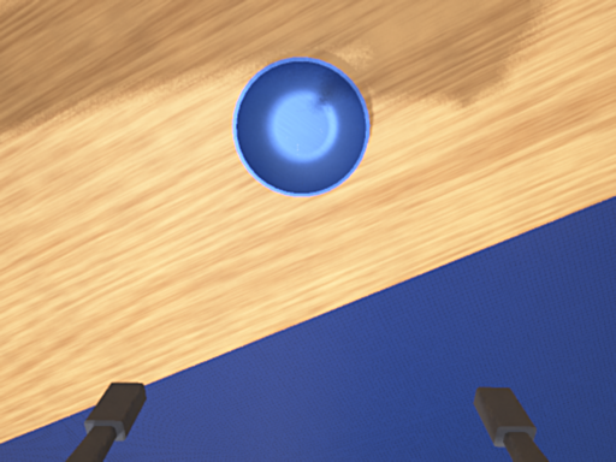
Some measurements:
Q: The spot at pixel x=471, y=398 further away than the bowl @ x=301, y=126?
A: Yep
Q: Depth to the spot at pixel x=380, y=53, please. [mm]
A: 348 millimetres
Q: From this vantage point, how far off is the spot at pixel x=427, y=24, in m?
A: 0.338 metres
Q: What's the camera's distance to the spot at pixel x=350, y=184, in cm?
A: 39.5 centimetres
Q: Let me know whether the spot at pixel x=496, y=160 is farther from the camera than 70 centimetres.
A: Nope
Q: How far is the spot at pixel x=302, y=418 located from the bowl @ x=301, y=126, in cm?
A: 140.7 centimetres
